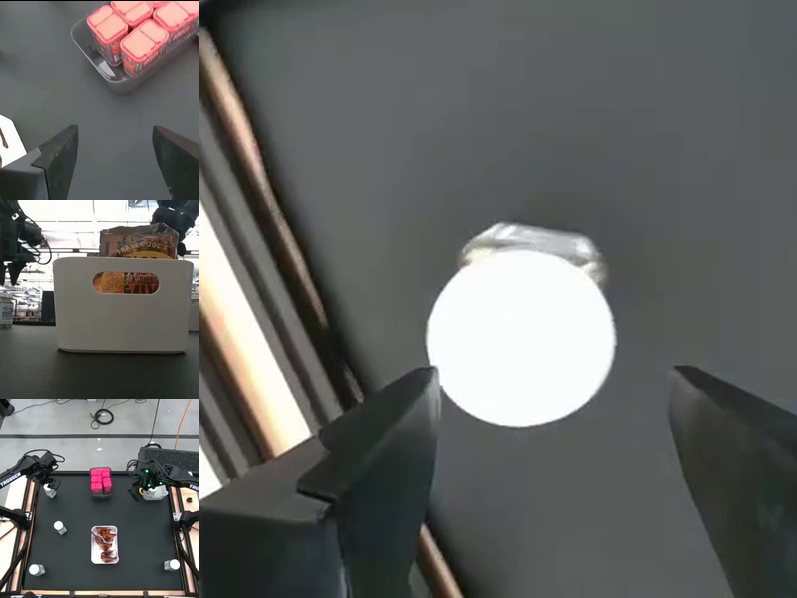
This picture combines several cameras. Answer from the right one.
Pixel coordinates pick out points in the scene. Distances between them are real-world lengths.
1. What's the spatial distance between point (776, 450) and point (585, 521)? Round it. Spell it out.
Twenty-one centimetres.
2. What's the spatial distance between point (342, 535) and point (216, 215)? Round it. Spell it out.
Twenty-one centimetres.
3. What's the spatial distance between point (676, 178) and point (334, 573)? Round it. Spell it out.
Twenty-one centimetres.
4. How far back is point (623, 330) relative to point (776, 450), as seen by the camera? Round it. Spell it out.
Seventeen centimetres.
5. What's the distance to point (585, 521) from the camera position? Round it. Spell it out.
Twenty-six centimetres.
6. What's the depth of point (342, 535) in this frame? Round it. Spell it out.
Six centimetres.
